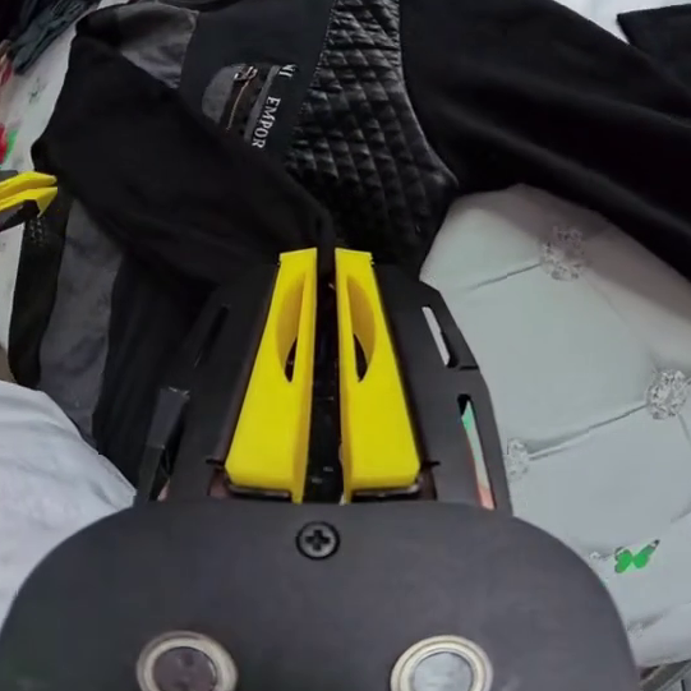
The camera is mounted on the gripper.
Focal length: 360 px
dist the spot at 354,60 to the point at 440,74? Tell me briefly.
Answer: Approximately 6.3 centimeters.
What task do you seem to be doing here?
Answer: I seem to be handling a dark long-sleeved garment, perhaps to fold or arrange it.
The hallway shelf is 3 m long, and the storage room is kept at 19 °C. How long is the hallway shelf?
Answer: The hallway shelf is 3 m long.
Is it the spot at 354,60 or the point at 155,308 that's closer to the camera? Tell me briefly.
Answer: Closer: the spot at 354,60
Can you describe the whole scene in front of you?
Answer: A black and grey garment with a quilted panel and white lettering is spread out over a pale, tufted surface with sparkly buttons. My black gripper with yellow fingers reaches toward it, and part of another yellow-tipped tool shows at the left edge. A small green butterfly shape is visible at the lower right.
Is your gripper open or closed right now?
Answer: Nearly closed, with a narrow gap
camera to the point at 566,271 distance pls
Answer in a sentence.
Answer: The point at 566,271 sits about 19.4 centimeters away.
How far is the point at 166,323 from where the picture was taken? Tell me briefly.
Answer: Roughly 28.7 centimeters.
